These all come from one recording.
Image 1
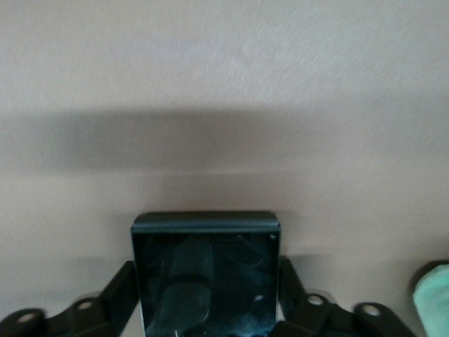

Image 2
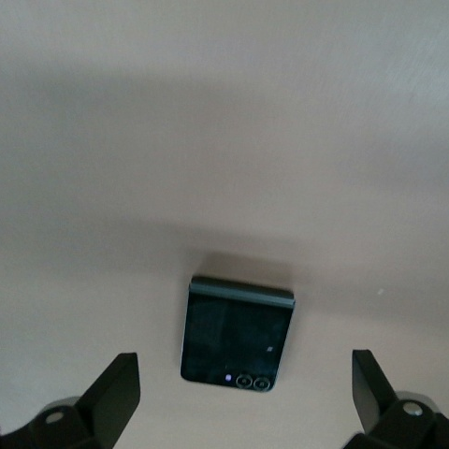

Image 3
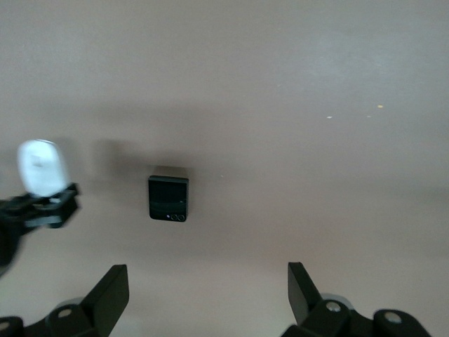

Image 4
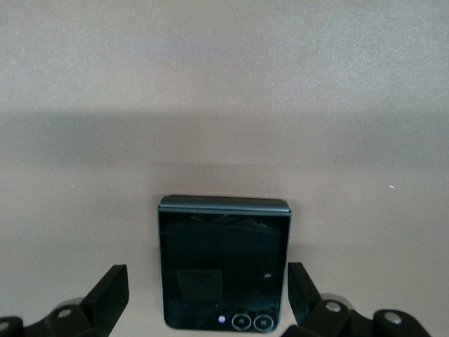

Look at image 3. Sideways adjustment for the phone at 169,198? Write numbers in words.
left nine centimetres
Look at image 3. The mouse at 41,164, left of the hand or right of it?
left
